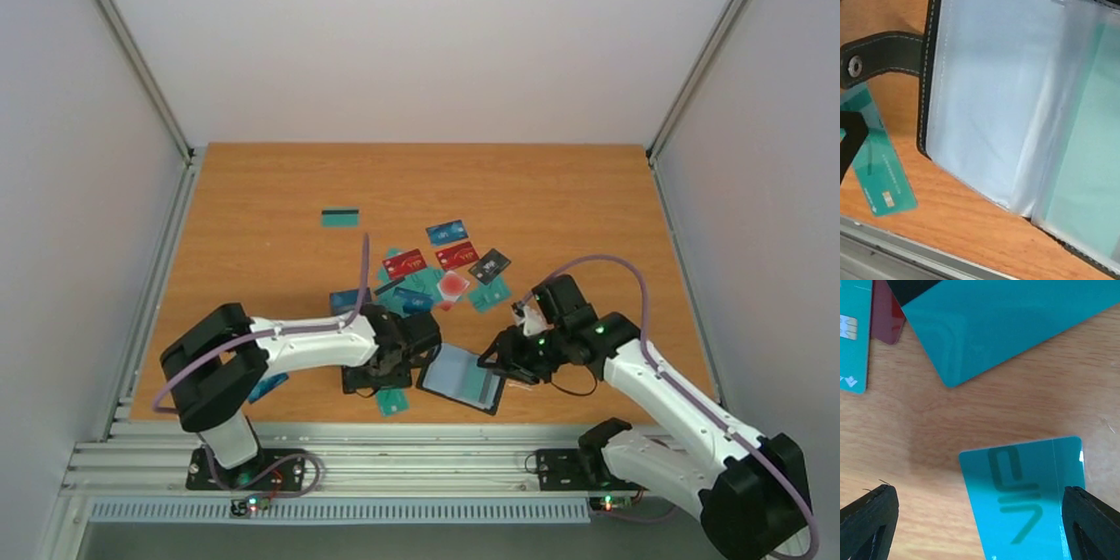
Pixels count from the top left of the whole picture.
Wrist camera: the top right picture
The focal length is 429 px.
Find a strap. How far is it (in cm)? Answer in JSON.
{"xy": [876, 50], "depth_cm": 20.5}
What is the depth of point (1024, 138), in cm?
18.0
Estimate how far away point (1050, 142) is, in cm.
17.5
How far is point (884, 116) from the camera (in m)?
0.26
